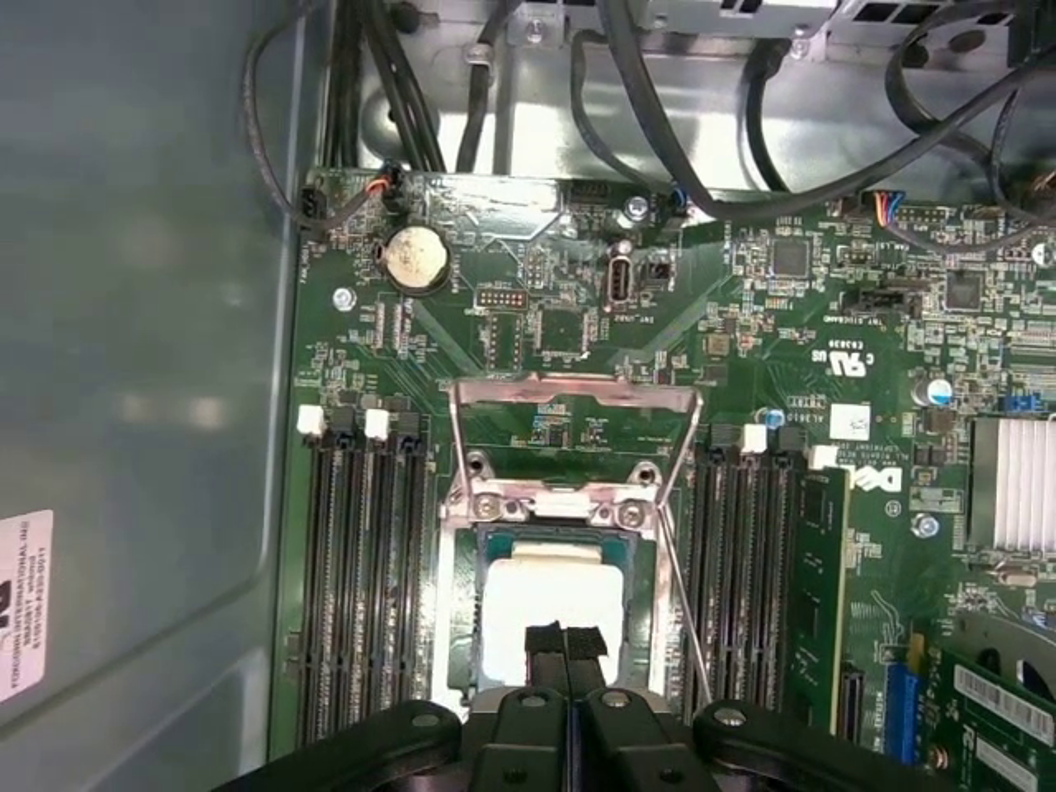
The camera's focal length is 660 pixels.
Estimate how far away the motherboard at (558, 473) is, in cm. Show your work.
Physical size ≈ 24.3 cm
Endpoints: (286, 461), (1043, 497)
Size in pixels = √((1043 - 286)² + (497 - 461)²) = 758 px
Depth = focal length · physical size / size in pixels = 660 · 24.3 / 758 = 21.2 cm
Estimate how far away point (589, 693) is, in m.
0.117
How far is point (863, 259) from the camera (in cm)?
21.6
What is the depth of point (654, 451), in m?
0.216
